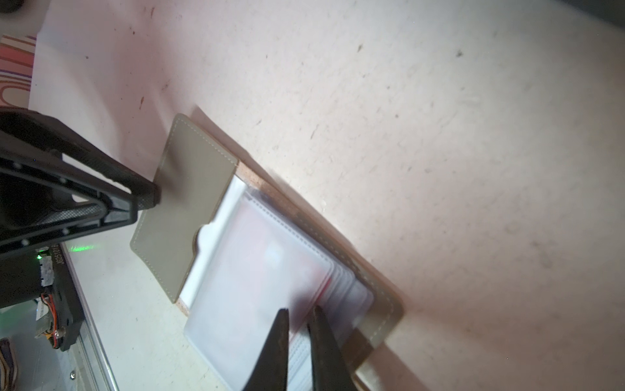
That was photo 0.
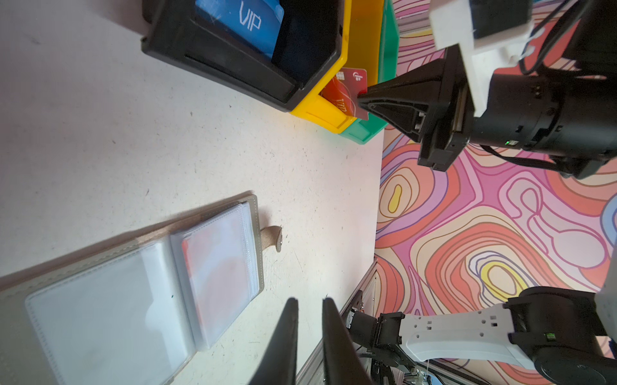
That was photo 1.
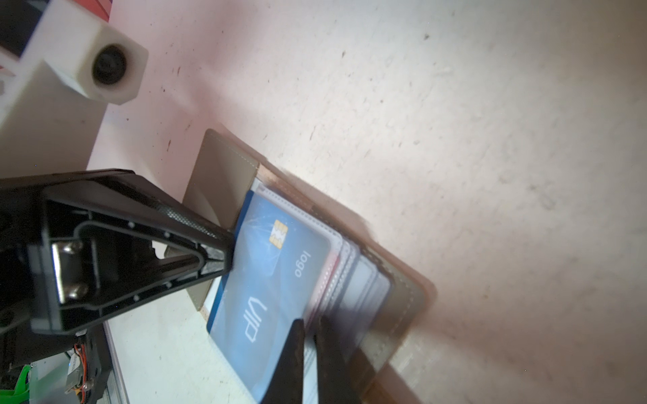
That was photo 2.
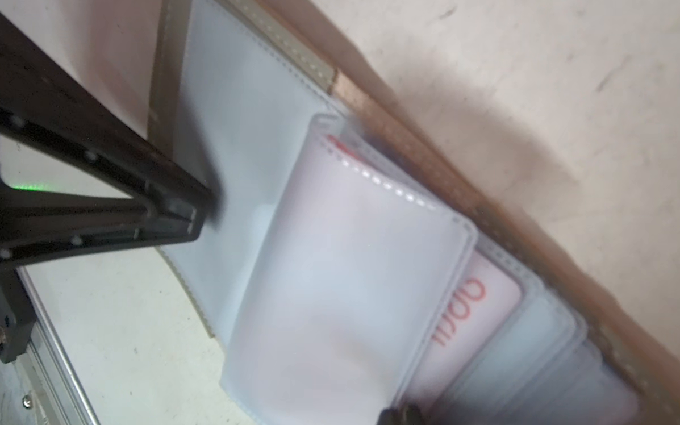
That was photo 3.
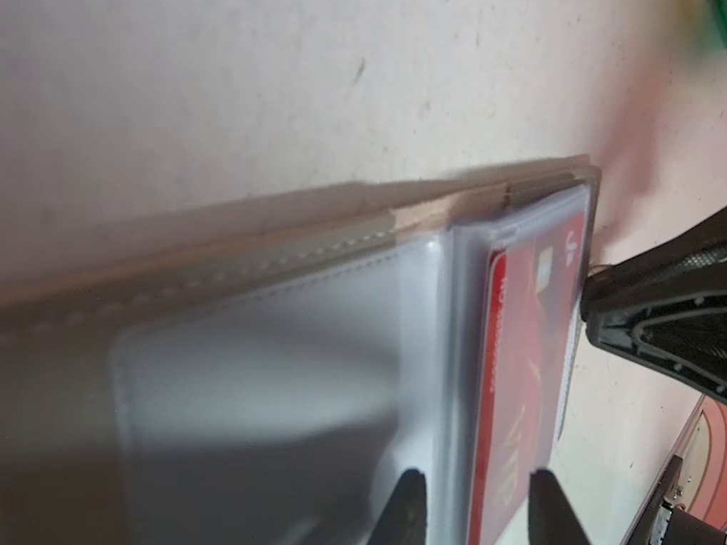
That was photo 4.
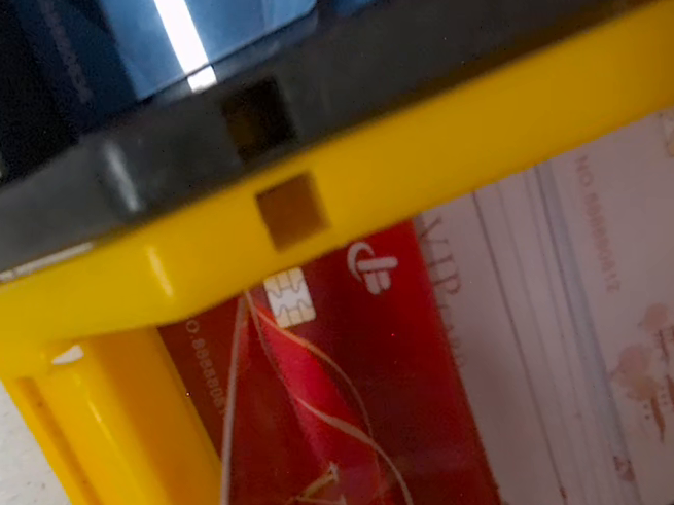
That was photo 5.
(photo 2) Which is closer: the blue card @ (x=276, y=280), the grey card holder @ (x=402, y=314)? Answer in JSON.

{"answer": "grey card holder"}

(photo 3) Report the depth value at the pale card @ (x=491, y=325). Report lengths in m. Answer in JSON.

{"answer_m": 0.073}

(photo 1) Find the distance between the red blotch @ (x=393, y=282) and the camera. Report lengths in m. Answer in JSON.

{"answer_m": 0.761}

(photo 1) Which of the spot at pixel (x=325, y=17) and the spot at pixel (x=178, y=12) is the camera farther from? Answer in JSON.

{"answer": "spot at pixel (x=325, y=17)"}

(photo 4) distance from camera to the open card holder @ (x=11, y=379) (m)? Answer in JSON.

{"answer_m": 0.060}

